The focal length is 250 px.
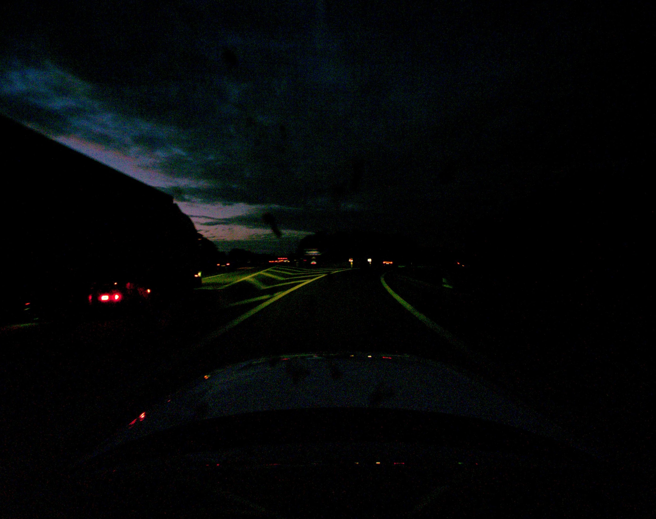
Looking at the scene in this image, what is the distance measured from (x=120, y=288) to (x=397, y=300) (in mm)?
8751

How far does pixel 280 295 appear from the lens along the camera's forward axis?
382 inches

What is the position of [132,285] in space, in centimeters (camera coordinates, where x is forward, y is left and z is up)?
(751, 613, -84)

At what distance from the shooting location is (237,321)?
5.81 meters

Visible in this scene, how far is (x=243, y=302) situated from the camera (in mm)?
8340

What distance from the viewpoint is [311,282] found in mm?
14651

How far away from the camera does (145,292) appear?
806 centimetres

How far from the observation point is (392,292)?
11.4 m

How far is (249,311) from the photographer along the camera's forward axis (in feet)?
23.0

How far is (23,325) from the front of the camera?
16.8 ft

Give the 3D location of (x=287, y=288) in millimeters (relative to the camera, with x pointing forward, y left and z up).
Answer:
(11732, 2164, -1441)

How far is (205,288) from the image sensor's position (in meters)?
13.2

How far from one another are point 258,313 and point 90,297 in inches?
151

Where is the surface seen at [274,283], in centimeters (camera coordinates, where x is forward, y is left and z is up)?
(1382, 326, -144)
